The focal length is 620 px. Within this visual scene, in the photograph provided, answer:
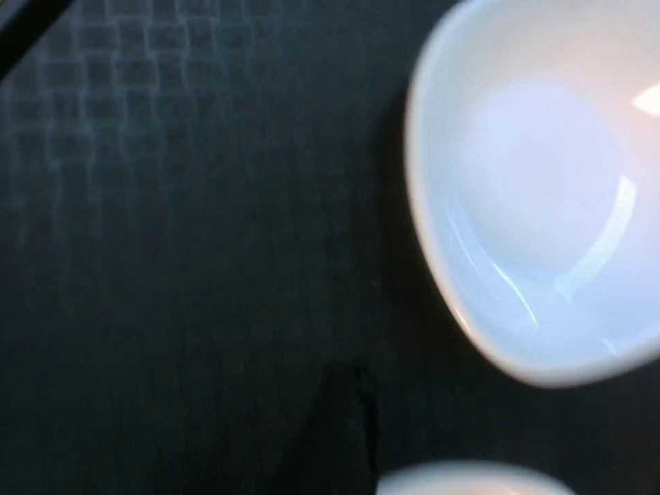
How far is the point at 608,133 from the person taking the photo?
23.1cm

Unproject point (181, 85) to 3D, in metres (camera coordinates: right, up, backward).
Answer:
(-0.046, 0.050, -0.190)

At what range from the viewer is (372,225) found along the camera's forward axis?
209 mm

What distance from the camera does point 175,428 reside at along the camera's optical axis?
189mm

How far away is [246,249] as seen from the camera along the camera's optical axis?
19.6 cm

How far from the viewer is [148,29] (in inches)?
7.36

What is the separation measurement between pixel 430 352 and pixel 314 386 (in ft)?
0.140

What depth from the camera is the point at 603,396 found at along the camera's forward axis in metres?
0.238

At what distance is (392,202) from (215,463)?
0.102 metres

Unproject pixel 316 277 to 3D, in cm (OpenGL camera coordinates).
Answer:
(-0.4, -1.0, -20.3)

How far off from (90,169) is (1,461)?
8.8cm

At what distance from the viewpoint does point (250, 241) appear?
0.644 feet

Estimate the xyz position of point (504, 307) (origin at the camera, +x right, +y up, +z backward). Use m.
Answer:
(0.059, -0.020, -0.213)

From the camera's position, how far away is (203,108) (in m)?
0.192

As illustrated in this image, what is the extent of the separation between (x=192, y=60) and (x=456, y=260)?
0.106 meters

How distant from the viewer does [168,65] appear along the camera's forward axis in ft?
0.620

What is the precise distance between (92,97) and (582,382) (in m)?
0.196

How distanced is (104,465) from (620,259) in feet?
0.614
